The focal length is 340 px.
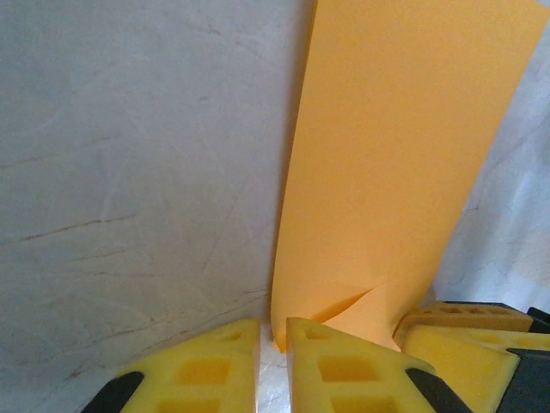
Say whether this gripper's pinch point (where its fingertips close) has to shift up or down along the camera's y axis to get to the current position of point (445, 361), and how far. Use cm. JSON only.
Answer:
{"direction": "down", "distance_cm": 2.7}

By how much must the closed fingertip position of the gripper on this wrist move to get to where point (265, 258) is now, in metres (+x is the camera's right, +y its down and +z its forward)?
(-0.002, -0.022, -0.007)

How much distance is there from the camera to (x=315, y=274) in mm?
101

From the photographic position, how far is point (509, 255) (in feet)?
0.802

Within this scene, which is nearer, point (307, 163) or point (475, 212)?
point (307, 163)

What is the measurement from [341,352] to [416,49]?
0.254ft

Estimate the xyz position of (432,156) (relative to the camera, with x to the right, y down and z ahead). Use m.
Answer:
(0.056, -0.018, 0.116)

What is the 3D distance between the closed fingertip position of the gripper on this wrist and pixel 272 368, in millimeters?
25

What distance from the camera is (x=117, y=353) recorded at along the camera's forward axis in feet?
0.231

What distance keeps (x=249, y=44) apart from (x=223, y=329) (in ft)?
0.205

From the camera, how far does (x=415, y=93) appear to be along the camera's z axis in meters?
0.095

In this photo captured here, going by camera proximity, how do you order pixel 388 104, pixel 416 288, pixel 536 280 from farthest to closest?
pixel 536 280
pixel 416 288
pixel 388 104

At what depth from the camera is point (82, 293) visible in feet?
0.198

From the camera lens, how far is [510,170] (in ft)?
0.567

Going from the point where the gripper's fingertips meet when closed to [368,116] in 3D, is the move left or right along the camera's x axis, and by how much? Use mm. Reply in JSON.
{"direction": "right", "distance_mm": 24}

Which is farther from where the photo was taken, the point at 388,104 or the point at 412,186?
the point at 412,186

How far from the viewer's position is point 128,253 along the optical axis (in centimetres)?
6.3

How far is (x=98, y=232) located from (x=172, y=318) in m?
0.028

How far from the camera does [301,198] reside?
0.084 meters

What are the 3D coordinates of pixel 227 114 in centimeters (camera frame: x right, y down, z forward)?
(-0.8, -1.8, 6.3)

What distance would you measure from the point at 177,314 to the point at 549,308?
26.12 inches

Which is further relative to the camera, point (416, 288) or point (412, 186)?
point (416, 288)

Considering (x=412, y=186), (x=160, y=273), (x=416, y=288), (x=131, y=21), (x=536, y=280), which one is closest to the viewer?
(x=131, y=21)

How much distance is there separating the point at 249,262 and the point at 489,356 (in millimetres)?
104

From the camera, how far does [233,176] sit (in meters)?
0.070

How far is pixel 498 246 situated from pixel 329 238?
0.582ft

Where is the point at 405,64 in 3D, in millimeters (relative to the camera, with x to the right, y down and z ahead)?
(35, -37, 87)
